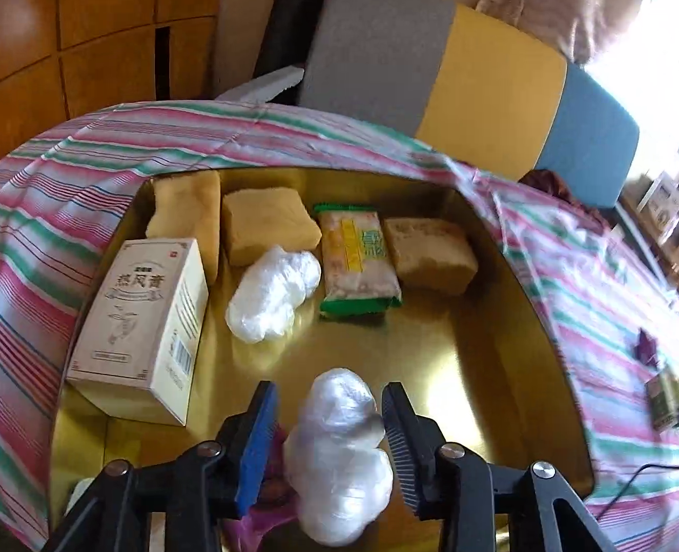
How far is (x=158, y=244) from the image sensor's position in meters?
0.162

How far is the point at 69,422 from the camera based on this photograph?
94 millimetres

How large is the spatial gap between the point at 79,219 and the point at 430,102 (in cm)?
87.9

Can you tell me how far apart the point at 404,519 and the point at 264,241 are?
197 millimetres

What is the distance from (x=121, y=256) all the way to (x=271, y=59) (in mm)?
994

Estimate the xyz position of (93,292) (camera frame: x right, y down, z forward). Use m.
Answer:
(-0.134, 0.006, 0.133)

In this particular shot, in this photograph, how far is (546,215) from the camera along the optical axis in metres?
0.391

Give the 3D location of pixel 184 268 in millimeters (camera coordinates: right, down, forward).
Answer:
(-82, -5, 154)

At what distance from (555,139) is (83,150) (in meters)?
1.141

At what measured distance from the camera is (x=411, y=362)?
20.1cm

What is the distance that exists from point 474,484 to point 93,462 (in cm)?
17.2

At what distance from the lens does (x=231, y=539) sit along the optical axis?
90 millimetres

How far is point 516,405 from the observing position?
189 millimetres

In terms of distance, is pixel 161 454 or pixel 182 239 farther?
pixel 182 239

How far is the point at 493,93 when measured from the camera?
721 millimetres

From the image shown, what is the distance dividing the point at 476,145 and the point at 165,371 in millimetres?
957

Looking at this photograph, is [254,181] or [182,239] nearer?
[182,239]

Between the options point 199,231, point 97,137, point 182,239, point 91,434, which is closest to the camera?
point 91,434

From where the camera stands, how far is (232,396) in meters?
0.162

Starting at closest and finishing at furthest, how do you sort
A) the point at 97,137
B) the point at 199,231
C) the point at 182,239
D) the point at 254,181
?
1. the point at 182,239
2. the point at 199,231
3. the point at 254,181
4. the point at 97,137

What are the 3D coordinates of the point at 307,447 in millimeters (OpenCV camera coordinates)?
(-12, 66, 109)

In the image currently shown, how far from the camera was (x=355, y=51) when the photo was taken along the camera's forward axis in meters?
0.752
